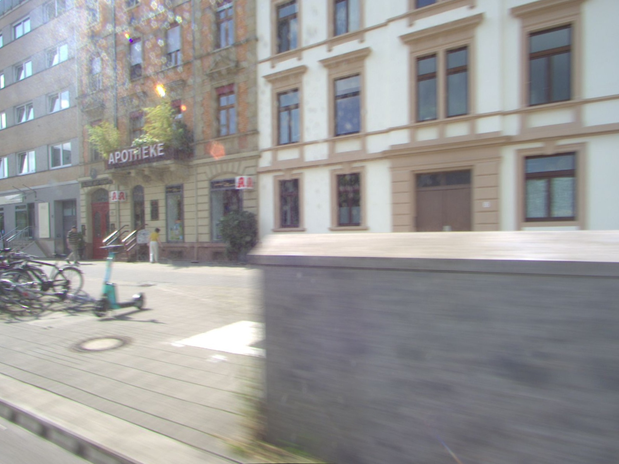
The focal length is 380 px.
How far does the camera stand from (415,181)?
13.2 metres

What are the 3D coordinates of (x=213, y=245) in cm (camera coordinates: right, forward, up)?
(-438, 1704, -61)

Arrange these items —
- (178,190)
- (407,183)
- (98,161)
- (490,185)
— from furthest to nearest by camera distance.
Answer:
(98,161) > (178,190) > (407,183) > (490,185)

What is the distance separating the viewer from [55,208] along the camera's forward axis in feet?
77.4

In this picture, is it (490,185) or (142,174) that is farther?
(142,174)

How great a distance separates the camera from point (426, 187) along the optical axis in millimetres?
15435

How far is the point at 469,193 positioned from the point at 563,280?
1155 centimetres

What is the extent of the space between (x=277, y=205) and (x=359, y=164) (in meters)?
3.77

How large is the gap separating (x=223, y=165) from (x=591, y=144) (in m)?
12.9

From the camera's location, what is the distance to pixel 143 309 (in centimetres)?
704

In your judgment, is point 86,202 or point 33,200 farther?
point 33,200

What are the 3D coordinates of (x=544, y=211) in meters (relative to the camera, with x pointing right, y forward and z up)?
(6.92, 11.68, 0.58)

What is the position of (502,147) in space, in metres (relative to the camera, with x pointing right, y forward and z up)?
(5.81, 11.90, 2.44)

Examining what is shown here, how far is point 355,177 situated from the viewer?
17251mm

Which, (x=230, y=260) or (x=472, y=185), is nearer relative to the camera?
(x=472, y=185)

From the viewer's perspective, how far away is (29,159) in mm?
25284

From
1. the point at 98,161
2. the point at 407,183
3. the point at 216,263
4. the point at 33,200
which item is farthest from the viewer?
the point at 33,200

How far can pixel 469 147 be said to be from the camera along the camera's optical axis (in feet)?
39.7

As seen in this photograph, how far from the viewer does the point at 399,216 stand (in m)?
13.2

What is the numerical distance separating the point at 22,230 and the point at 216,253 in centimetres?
1574

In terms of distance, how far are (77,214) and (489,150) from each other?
2219cm

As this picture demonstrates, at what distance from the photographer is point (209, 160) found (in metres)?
17.0

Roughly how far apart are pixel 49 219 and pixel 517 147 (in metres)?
26.1
